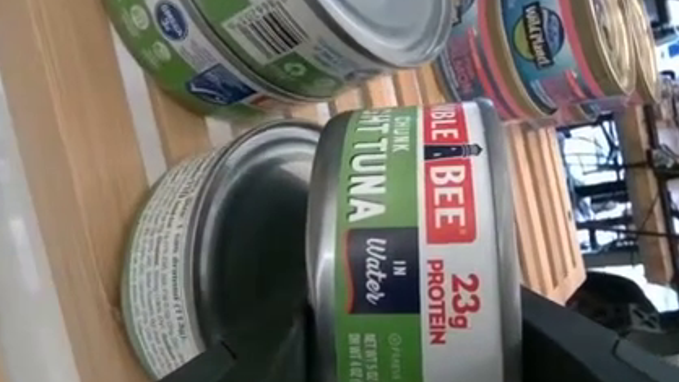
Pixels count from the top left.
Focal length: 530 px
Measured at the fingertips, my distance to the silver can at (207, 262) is 4.1 cm.
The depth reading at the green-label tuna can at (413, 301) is 8.0 cm.
